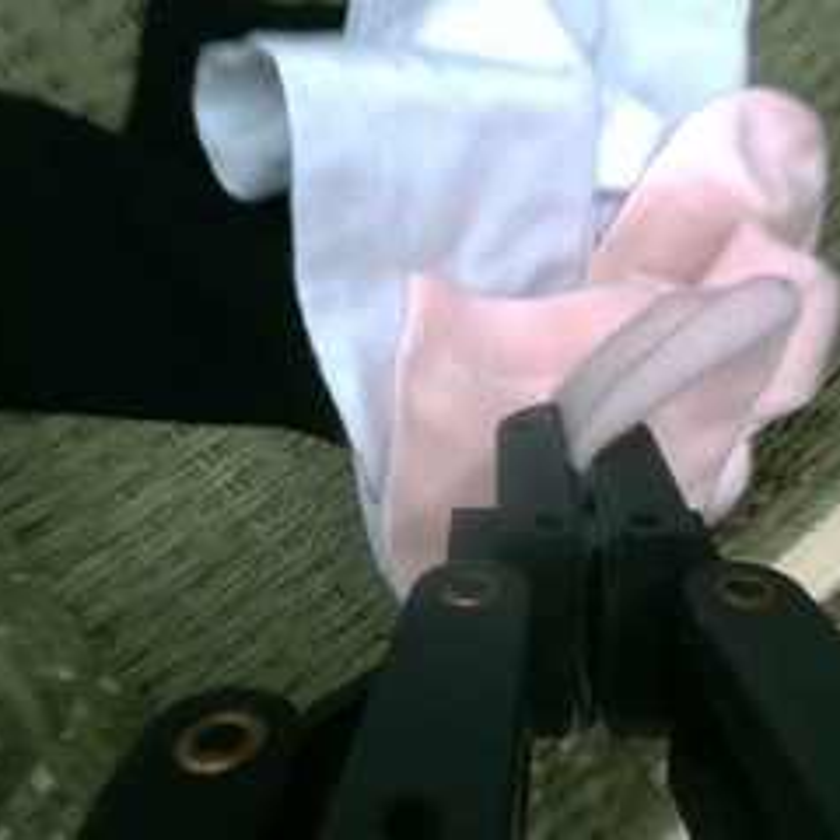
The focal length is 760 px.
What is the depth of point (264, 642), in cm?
22.0
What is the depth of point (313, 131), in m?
0.15
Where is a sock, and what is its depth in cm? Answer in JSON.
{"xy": [75, 281], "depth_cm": 19.2}
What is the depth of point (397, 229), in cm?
16.7
